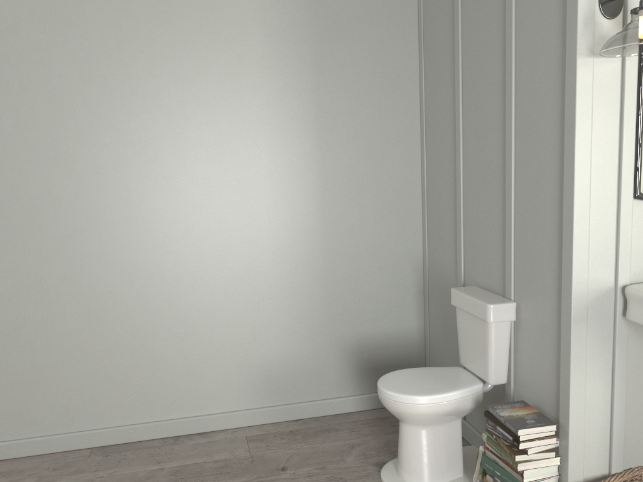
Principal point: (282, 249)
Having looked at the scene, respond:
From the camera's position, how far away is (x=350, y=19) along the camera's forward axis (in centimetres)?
275

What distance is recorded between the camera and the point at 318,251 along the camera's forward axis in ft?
9.48

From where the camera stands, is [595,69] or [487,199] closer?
[595,69]

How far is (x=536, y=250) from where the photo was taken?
6.64 feet

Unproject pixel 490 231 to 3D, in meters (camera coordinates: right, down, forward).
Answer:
(0.87, -0.08, 2.32)

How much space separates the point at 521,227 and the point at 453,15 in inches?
41.0

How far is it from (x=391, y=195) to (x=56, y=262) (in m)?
1.72

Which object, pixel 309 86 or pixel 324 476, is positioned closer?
pixel 324 476

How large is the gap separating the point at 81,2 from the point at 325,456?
7.80ft

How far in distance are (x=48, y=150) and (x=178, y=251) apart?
0.77 m

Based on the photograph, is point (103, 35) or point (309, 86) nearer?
point (103, 35)

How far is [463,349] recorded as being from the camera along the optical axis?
242 centimetres

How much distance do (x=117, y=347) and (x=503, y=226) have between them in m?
1.89

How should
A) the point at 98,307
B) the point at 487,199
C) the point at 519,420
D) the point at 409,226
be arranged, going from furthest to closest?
the point at 409,226, the point at 98,307, the point at 487,199, the point at 519,420

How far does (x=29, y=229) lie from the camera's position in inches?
103

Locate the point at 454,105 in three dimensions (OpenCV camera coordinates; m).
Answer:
(0.78, -0.66, 2.53)

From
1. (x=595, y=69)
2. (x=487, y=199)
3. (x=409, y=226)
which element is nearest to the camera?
(x=595, y=69)

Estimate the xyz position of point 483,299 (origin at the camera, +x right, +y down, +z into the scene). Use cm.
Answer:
(81, 20, 223)

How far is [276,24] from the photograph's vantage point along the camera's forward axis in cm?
269

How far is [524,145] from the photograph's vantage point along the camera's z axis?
6.71ft

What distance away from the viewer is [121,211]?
106 inches

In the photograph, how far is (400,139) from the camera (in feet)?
9.47

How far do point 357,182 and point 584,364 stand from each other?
4.56ft
